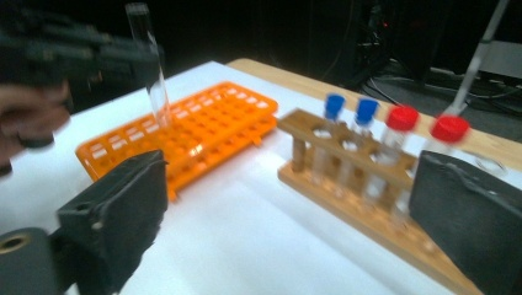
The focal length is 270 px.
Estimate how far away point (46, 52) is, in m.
0.17
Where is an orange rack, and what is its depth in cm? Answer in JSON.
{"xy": [222, 118], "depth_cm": 35.6}
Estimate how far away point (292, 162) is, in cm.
30.9
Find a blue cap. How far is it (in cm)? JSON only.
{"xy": [367, 107], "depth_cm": 21.1}
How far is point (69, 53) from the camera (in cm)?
17.6
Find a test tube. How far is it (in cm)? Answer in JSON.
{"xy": [334, 105], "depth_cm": 22.8}
